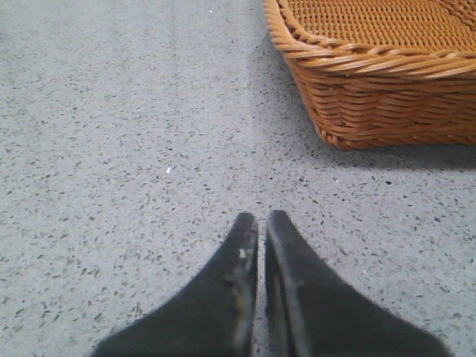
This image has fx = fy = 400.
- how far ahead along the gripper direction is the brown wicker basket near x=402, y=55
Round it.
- ~3 in.
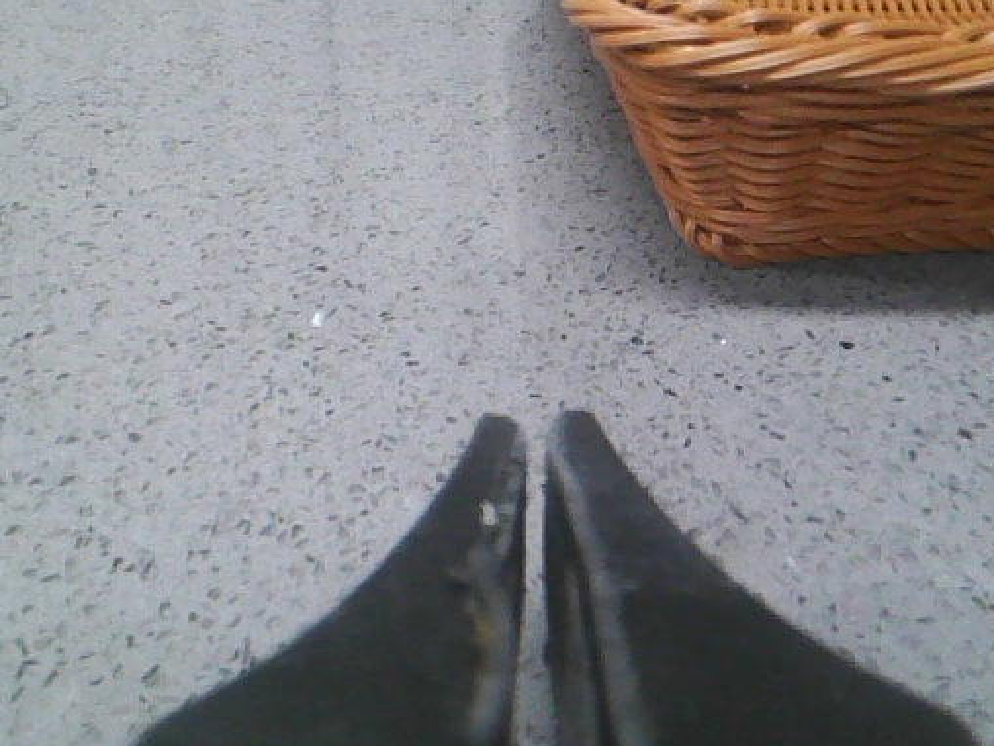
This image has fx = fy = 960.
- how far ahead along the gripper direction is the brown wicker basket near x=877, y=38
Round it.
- ~3 in.
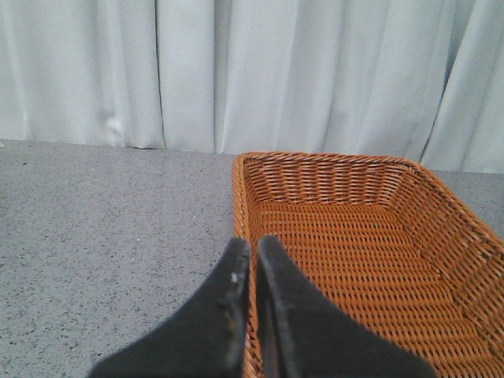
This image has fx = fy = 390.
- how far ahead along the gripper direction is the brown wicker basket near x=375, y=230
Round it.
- ~12 in.
